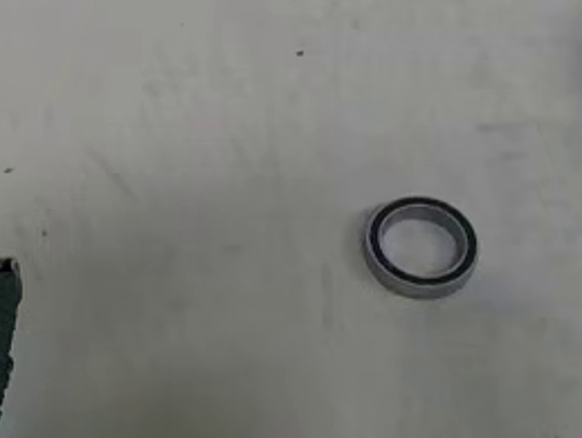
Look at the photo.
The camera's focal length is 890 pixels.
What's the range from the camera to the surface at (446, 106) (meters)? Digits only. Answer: 0.179
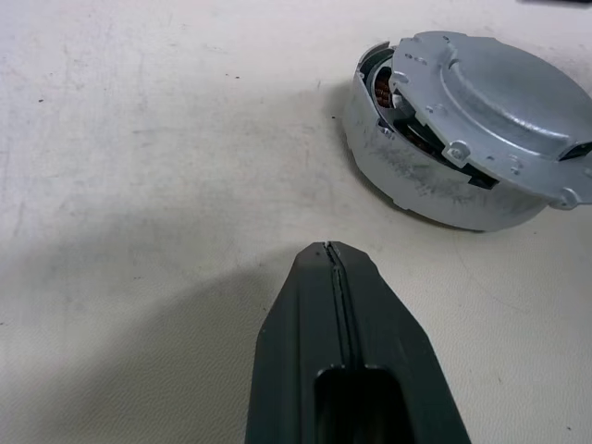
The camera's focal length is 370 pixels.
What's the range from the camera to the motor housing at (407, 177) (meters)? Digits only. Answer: 0.123
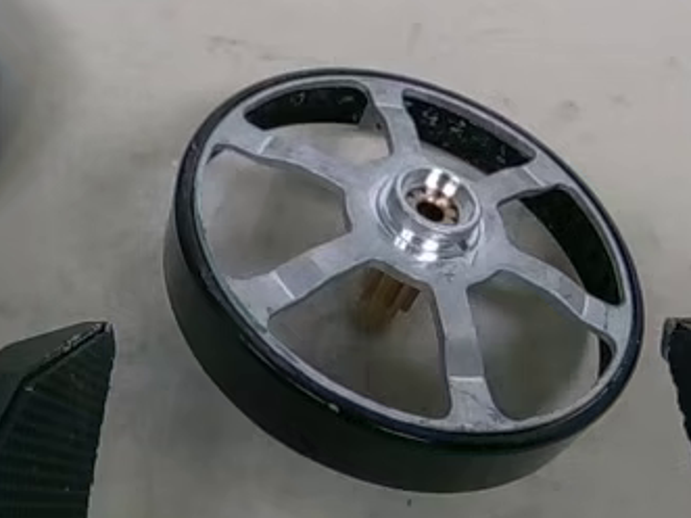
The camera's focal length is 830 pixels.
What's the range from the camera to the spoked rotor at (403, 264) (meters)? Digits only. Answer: 0.130
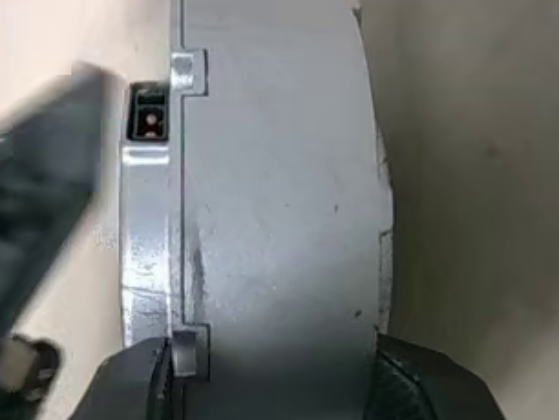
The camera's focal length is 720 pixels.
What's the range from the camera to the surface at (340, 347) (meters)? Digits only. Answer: 0.091
